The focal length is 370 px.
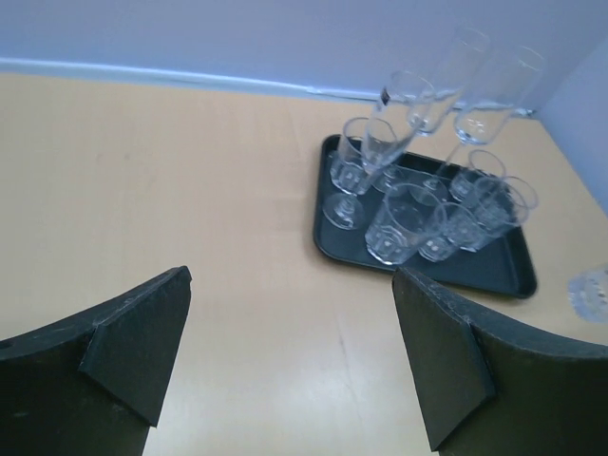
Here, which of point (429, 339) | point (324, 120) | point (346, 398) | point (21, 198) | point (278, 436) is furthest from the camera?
point (324, 120)

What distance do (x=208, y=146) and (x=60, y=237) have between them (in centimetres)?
23.1

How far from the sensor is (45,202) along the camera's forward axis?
0.444m

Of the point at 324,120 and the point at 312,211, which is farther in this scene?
the point at 324,120

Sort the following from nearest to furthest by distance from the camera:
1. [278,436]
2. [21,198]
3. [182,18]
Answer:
[278,436] < [21,198] < [182,18]

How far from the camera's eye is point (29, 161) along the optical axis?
1.539ft

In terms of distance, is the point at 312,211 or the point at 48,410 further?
the point at 312,211

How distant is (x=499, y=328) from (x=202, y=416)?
0.354m

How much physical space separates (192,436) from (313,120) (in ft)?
1.656

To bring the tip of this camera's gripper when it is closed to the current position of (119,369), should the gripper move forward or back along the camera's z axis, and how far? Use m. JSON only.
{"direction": "back", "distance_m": 0.055}

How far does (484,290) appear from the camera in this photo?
20.26 inches

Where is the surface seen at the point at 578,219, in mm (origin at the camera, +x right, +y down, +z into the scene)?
(500, -25, 677)

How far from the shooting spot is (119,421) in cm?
9.4

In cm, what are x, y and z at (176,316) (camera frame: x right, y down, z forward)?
(-4.7, 3.0, 13.4)

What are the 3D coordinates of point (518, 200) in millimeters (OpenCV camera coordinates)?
(355, -55, 619)

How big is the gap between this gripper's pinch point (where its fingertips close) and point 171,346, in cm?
5.2

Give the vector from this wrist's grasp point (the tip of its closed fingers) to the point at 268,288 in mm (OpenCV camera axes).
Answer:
(-41, 51, 306)

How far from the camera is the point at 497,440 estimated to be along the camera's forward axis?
7.5 cm

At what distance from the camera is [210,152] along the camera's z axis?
0.549 m

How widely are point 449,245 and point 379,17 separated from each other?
393 mm

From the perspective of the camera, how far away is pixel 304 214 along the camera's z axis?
1.741 feet

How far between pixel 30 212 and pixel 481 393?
0.511 metres

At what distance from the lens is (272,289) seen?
456 mm

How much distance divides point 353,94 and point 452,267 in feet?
1.276

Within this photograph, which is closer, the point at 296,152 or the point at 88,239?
the point at 88,239

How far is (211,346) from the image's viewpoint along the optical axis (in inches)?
15.83

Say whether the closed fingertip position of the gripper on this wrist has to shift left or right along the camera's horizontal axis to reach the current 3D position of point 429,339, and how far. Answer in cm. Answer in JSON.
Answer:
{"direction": "right", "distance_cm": 4.3}
